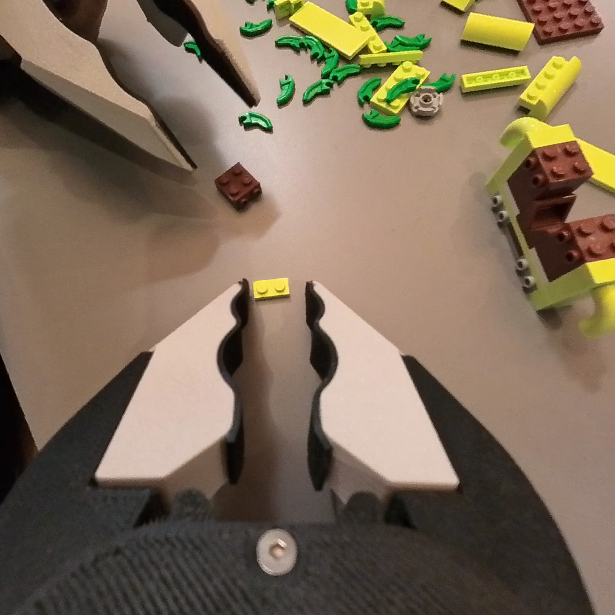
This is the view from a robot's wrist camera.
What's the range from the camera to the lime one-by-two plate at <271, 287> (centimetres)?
around 15.3 centimeters
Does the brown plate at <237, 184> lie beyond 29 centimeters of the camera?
no
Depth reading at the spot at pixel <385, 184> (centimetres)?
around 17.3 centimeters
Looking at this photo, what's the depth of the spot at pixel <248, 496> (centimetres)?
around 13.1 centimeters
